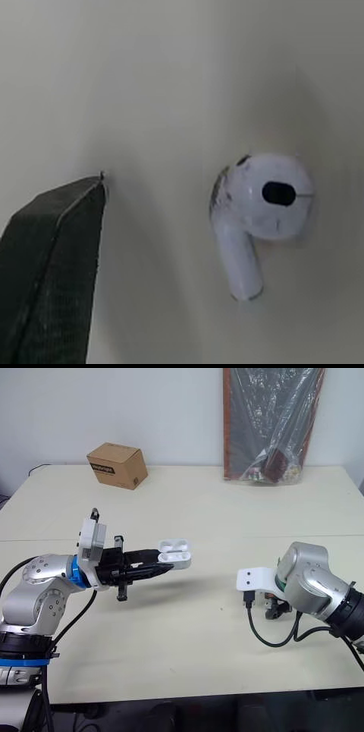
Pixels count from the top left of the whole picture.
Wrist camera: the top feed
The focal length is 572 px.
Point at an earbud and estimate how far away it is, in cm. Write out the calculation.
Pixel: (258, 204)
Edges: (221, 260), (291, 157)
Span in pixels = √((291 - 221)² + (260 - 157)²) = 125 px
True span ≈ 2.3 cm
Distance from the camera = focal length · true span / span in pixels = 572 · 2.3 / 125 = 10.5 cm
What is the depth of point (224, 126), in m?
0.099
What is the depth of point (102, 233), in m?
0.105
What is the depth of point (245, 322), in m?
0.110
